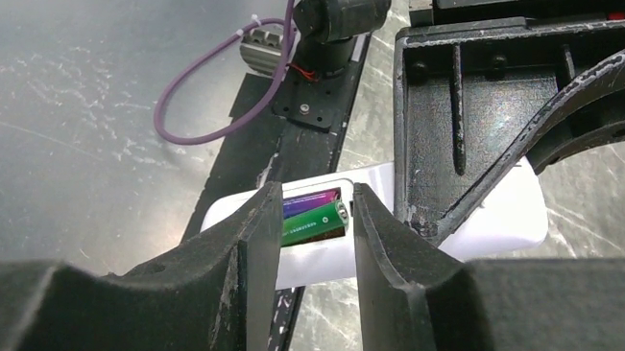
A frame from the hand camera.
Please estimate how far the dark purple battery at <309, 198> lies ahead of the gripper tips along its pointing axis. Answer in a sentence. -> For the fingertips to be even with the dark purple battery at <309, 198>, the arm must advance 1.0 cm.
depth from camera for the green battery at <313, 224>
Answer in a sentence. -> The camera depth at the green battery at <313, 224> is 16.4 cm.
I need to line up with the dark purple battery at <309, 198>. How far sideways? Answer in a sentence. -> The off-center distance of the dark purple battery at <309, 198> from the gripper centerline is 0.4 cm left.
